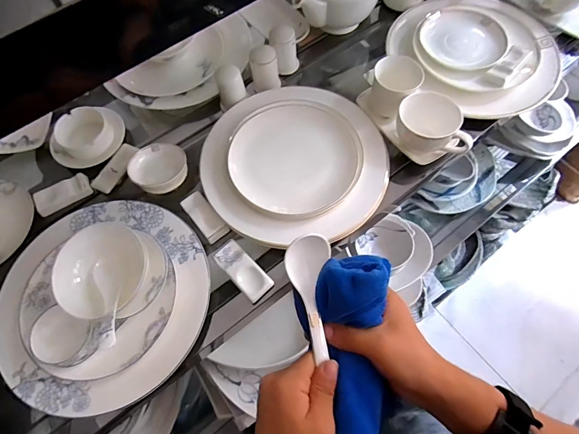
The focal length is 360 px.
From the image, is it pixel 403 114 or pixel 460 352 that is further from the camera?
pixel 460 352

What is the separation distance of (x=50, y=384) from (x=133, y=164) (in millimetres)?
286

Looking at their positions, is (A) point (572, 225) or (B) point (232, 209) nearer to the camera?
(B) point (232, 209)

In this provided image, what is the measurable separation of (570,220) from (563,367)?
2.122ft

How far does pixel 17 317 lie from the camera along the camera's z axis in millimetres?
441

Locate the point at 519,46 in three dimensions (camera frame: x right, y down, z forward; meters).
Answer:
(0.369, -0.275, 0.585)

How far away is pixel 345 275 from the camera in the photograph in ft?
0.996

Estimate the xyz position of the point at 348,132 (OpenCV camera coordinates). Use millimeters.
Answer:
(82, -119, 512)

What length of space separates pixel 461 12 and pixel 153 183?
0.574m

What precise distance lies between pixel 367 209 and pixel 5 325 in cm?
47.1

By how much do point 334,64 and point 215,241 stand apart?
0.816 m

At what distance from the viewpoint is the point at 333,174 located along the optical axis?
0.495m

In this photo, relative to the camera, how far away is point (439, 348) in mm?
1251

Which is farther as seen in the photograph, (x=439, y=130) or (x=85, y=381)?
(x=439, y=130)

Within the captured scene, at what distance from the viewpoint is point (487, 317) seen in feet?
4.316

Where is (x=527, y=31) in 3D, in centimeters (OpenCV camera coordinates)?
(39.5, -30.8, 60.5)

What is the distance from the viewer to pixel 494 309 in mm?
1322

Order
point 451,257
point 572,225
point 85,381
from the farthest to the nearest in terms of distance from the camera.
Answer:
point 572,225
point 451,257
point 85,381

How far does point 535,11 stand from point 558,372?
1.188 m

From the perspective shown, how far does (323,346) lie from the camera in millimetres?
321

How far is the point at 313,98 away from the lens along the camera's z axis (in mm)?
542

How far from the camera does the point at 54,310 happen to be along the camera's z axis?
418 mm

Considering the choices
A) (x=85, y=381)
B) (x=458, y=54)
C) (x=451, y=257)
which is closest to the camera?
(x=85, y=381)
